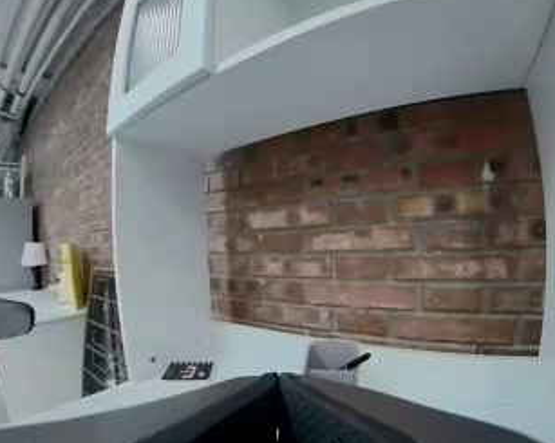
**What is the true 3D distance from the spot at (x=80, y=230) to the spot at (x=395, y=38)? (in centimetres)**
168.4 cm

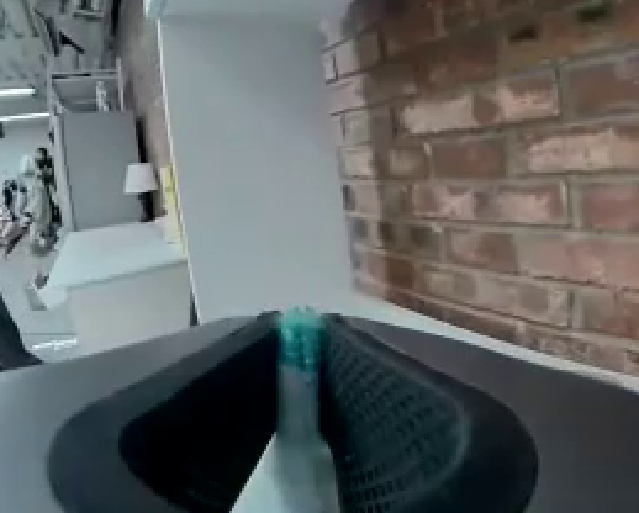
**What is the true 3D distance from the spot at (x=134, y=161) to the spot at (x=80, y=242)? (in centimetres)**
86.4 cm

